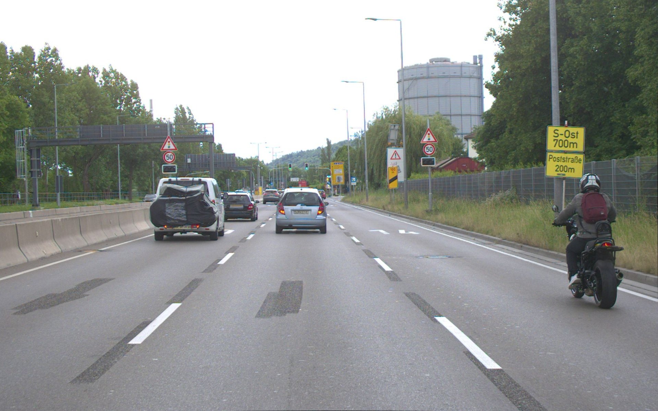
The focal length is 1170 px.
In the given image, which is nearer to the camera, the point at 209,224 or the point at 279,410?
the point at 279,410

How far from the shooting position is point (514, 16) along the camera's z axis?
6616 centimetres

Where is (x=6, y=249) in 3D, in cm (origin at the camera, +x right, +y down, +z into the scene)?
(-597, 89, 2188)

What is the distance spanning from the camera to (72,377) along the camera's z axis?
9.48 metres

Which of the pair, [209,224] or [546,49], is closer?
[209,224]

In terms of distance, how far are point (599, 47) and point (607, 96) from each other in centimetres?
258

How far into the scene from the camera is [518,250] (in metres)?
29.1

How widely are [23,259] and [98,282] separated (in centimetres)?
430

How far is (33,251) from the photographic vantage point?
2377 centimetres

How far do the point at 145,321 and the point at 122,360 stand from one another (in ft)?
9.59

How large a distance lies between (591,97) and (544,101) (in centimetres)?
444

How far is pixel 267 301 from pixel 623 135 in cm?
4492

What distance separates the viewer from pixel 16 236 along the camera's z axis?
74.6ft

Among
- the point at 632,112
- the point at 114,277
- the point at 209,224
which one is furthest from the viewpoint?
the point at 632,112

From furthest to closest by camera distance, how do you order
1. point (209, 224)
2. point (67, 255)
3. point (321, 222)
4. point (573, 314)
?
point (321, 222)
point (209, 224)
point (67, 255)
point (573, 314)

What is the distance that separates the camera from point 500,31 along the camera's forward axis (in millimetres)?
65394

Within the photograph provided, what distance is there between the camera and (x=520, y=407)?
8.25 metres

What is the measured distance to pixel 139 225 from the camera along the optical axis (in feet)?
131

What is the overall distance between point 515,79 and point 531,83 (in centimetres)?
89

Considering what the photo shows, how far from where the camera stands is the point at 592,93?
195 feet

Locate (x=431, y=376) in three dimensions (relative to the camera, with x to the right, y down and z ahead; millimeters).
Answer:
(852, 1422, 9587)

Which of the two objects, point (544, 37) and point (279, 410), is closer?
point (279, 410)

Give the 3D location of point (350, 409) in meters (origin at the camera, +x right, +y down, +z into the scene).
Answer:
(0.16, 1.42, 8.03)
